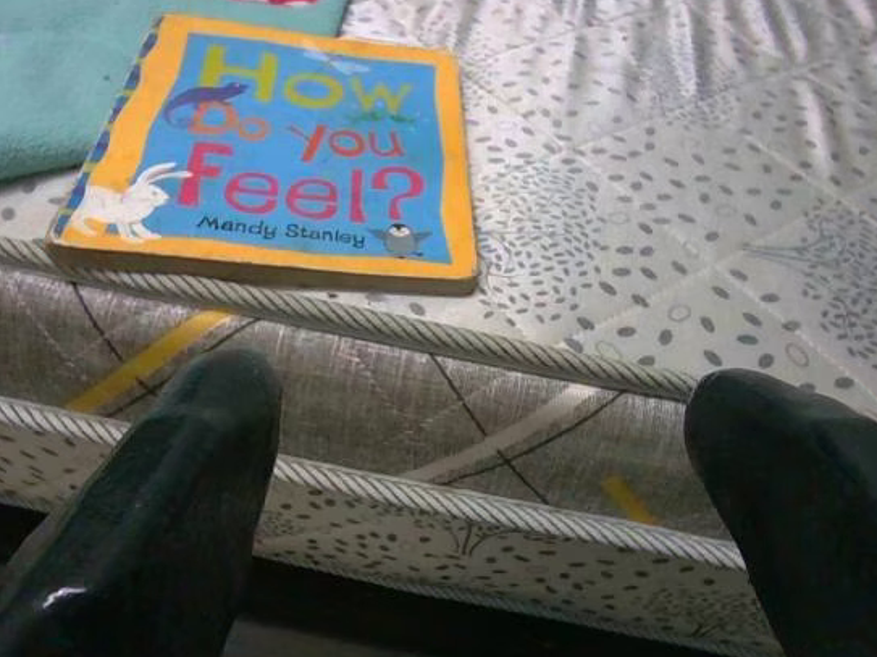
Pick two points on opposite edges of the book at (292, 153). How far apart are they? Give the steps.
Actual size: about 17.0 cm
Edge pixels: (101, 137), (465, 169)
Apparent size = sqrt((465 - 101)^2 + (169 - 137)^2) = 365 px
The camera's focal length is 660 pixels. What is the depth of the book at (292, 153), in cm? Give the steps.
Distance from the camera = focal length * actual size / apparent size = 660 * 17.0 / 365 = 30.7 cm
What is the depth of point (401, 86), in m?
0.365
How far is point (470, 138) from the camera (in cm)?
35.8
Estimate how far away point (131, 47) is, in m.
0.358
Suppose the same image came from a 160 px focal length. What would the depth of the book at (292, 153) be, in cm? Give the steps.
Distance from the camera = focal length * actual size / apparent size = 160 * 17.0 / 365 = 7.5 cm
